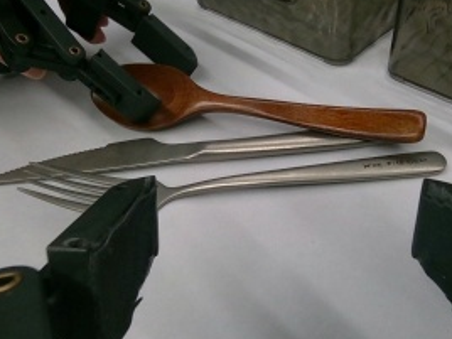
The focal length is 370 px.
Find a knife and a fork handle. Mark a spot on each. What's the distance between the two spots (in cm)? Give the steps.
Knife: at (144, 152), depth ~ 19.4 cm
Fork handle: at (422, 164), depth ~ 16.8 cm
Offset across the image ~ 13.5 cm
Depth offset = 19.4 - 16.8 = 2.6 cm
Total distance = sqrt(offset across the image**2 + depth offset**2) = sqrt(13.5**2 + 2.6**2) = 13.7 cm
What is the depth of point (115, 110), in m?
0.212
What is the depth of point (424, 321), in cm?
12.6
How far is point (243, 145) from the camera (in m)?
0.188
